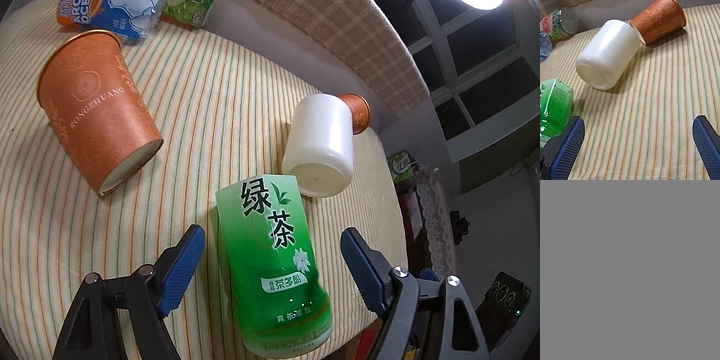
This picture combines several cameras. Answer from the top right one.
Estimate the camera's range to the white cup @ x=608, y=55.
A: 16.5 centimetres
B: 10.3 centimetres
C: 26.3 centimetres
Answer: C
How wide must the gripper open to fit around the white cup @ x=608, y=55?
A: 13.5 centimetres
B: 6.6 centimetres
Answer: B
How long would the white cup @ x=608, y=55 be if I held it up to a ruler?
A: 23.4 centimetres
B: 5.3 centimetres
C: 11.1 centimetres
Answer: C
